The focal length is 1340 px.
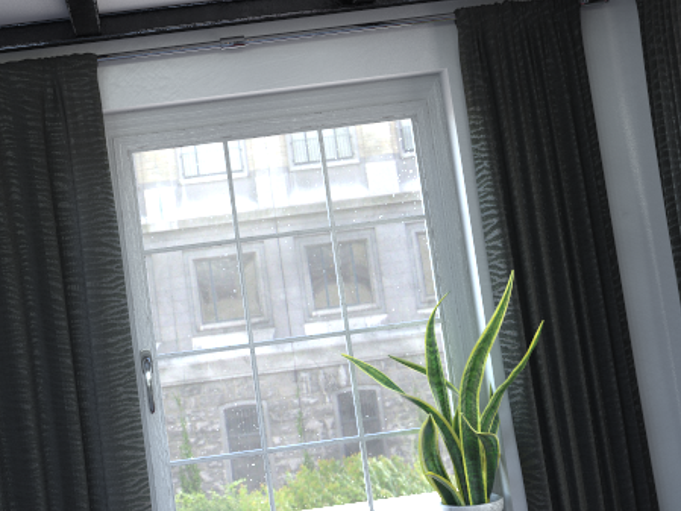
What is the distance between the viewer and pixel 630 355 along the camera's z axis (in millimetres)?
4399

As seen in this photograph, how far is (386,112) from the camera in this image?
14.8 feet

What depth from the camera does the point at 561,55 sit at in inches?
172

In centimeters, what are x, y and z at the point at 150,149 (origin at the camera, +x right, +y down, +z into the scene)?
(-62, -35, 440)

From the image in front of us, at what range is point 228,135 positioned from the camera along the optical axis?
4.42 meters

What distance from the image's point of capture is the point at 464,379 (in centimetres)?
422

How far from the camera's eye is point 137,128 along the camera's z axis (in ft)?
14.4

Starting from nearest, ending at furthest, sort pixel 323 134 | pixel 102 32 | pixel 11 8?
pixel 11 8 < pixel 102 32 < pixel 323 134

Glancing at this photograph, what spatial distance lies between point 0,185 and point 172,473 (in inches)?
43.1

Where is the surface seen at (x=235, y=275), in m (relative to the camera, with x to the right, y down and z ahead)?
(-0.35, 0.06, 4.45)

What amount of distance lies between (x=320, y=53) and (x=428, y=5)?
1.29 ft

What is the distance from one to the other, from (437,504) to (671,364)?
0.87 meters

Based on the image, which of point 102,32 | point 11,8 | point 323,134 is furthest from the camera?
point 323,134

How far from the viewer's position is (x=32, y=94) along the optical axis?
13.5ft

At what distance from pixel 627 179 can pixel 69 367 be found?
74.5 inches

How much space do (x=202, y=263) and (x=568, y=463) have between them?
130 cm

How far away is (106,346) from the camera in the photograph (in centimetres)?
413

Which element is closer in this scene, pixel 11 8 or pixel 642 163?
pixel 11 8

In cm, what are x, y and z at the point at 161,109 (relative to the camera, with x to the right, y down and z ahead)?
(-59, -48, 440)

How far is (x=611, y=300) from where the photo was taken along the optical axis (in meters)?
4.35

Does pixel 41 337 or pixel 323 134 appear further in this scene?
pixel 323 134

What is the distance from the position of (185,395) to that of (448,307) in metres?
0.91

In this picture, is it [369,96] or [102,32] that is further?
[369,96]
